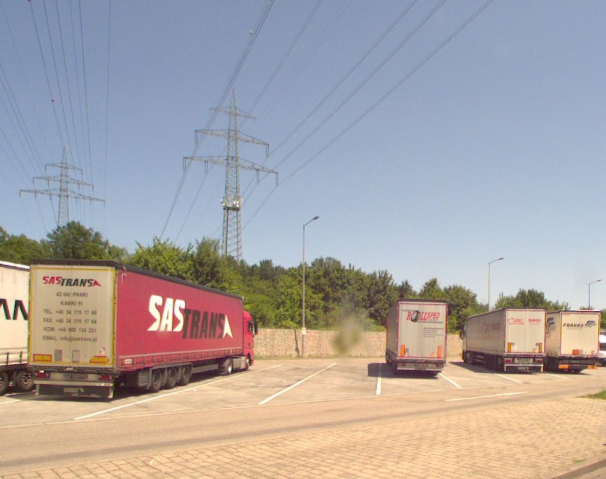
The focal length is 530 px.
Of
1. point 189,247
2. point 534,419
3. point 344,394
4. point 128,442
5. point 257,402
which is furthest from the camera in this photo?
point 189,247

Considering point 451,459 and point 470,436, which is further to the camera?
point 470,436

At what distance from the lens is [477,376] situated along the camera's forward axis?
27.5m

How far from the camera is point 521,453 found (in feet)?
21.5

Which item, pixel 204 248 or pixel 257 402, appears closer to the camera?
pixel 257 402

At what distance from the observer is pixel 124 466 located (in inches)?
249

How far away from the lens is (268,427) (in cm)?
1005

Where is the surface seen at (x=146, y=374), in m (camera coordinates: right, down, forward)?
(-5.05, 4.36, 17.58)

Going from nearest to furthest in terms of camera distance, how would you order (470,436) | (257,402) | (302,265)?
1. (470,436)
2. (257,402)
3. (302,265)

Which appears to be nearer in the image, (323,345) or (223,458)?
(223,458)

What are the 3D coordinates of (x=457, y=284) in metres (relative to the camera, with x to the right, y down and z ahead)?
(21.80, 6.10, 72.54)

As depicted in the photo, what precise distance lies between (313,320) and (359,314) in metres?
6.67

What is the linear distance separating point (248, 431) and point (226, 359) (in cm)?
1696

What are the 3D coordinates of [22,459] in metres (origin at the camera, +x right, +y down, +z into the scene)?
(-3.89, 3.03, 7.47)

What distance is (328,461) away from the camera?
250 inches

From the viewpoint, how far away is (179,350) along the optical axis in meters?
20.1

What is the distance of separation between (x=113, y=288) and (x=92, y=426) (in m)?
5.30

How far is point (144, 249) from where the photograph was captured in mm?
46673

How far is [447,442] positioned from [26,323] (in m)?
12.8

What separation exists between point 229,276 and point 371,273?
2095cm

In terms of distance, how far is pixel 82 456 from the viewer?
7569 mm

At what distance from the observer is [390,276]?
2464 inches

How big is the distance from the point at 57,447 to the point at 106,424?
10.2ft
